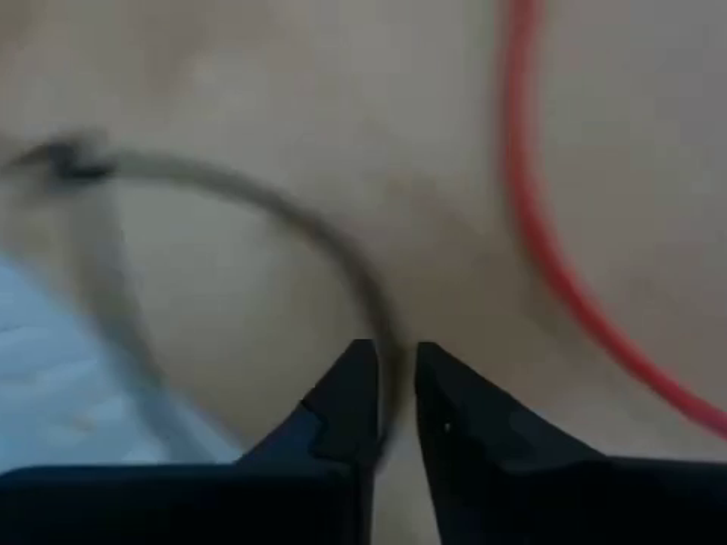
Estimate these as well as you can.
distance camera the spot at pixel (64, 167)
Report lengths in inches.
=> About 5.1 in.
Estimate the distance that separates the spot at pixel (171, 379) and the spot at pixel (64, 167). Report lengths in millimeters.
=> About 64 mm.
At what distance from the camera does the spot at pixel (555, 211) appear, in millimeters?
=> About 110 mm.
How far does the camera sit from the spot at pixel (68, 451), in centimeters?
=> About 13.4 cm.
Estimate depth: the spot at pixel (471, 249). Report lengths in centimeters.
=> About 11.4 cm.
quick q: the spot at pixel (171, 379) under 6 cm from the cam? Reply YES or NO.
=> NO.
